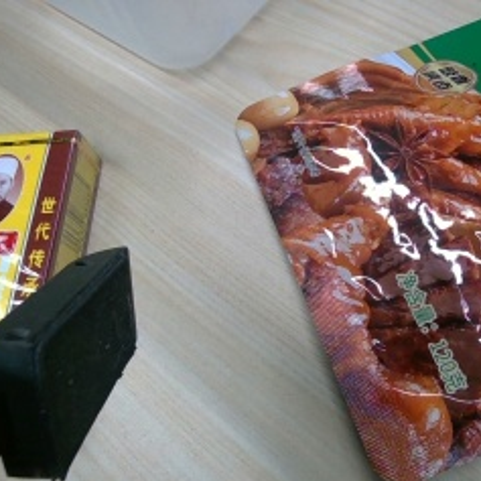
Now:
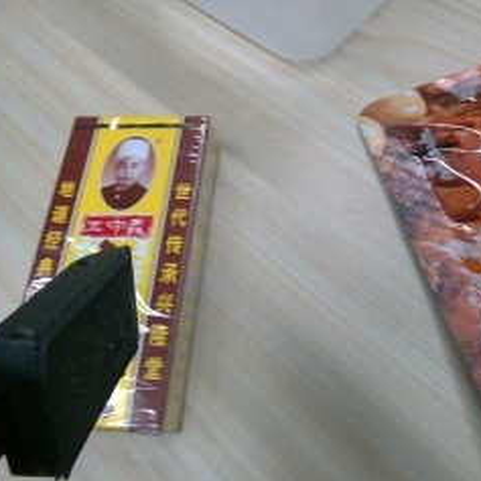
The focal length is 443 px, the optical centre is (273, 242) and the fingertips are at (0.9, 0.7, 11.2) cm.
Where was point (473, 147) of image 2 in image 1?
[341, 142]
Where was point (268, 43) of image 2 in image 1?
[150, 55]
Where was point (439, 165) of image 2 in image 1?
[308, 162]
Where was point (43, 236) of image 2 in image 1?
out of view
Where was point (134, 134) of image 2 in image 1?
[4, 153]
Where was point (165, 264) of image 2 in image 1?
[26, 279]
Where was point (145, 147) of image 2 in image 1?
[13, 164]
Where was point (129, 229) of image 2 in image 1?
out of view
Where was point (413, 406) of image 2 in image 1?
[279, 403]
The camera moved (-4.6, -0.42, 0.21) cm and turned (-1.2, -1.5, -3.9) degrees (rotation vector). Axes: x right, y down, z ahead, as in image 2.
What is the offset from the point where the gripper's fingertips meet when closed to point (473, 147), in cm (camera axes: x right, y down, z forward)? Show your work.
Same point in image 1: (341, 142)
Lens distortion: small
Corrected for the turn = (341, 142) rotated by (1.2, 1.5, 3.9) degrees = (360, 137)
Parallax in x = 360 - 473 = -113 px
Pixels from centre = 360 - 273 = 87 px
Depth = (focal length * move right - pixels from centre * move ahead) / parallax = (443 * (-4.6) - 87 * 0.21) / (-113) = (-2037.8 - 18.27) / (-113) = -2056.07 / (-113) = 18.2 cm
Right of the camera = (x - centre x) * depth / focal length = (473 - 273) * 18.2 / 443 = 8.2 cm
Down from the camera = (y - centre y) * depth / focal length = (147 - 242) * 18.2 / 443 = -3.9 cm
Offset = (right, down, depth) - fingertips = (8.2, -3.9, 18.2) - (0.9, 0.7, 11.2) = (7.3, -4.6, 7.0) cm
Is that point where the fingertips would close? no
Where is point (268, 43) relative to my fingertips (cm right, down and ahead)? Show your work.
Same point in image 1: (150, 55)
Lens distortion: small
Corrected for the turn = (150, 55) rotated by (1.2, 1.5, 3.9) degrees = (175, 38)
Parallax in x = 175 - 268 = -93 px
Pixels from centre = 175 - 273 = -98 px
Depth = (focal length * move right - pixels from centre * move ahead) / parallax = (443 * (-4.6) - (-98) * 0.21) / (-93) = (-2037.8 - (-20.58)) / (-93) = -2017.22 / (-93) = 21.7 cm
Right of the camera = (x - centre x) * depth / focal length = (268 - 273) * 21.7 / 443 = -0.2 cm
Down from the camera = (y - centre y) * depth / focal length = (43 - 242) * 21.7 / 443 = -9.7 cm
Offset = (right, down, depth) - fingertips = (-0.2, -9.7, 21.7) - (0.9, 0.7, 11.2) = (-1.1, -10.4, 10.5) cm
Is that point where the fingertips would close? no
